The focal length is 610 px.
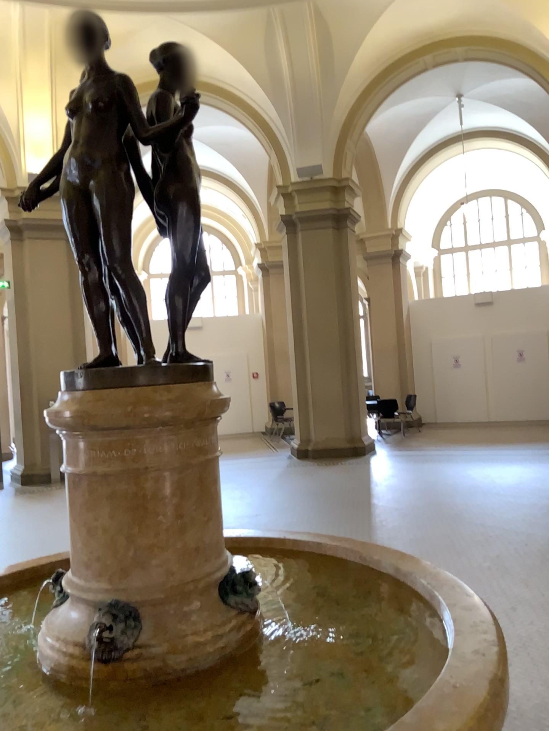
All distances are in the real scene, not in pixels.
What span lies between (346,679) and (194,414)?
0.83m

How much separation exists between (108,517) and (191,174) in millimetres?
996

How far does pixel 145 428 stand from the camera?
1.61 m

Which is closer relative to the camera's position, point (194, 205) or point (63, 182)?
point (63, 182)

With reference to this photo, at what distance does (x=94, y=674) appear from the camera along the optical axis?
1511 mm

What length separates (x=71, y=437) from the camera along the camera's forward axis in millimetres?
1652

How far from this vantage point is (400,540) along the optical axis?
459cm

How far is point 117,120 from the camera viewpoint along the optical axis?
5.46ft

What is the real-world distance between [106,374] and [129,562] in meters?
0.51

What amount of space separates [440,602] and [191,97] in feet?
5.35

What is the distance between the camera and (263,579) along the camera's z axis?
6.22 feet

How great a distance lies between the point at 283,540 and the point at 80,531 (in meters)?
1.10

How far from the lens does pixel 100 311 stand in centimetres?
173

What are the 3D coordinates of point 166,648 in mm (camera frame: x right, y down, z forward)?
(-279, 724, 1542)

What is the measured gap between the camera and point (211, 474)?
1773 millimetres

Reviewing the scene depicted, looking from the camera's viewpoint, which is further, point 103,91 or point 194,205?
point 194,205

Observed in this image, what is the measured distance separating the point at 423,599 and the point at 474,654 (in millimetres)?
503

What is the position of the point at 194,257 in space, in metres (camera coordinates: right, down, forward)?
(-0.24, -0.32, 1.83)

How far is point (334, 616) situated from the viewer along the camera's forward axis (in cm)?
200

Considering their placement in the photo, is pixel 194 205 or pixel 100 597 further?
pixel 194 205

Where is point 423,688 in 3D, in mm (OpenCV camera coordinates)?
(370, 816, 1525)
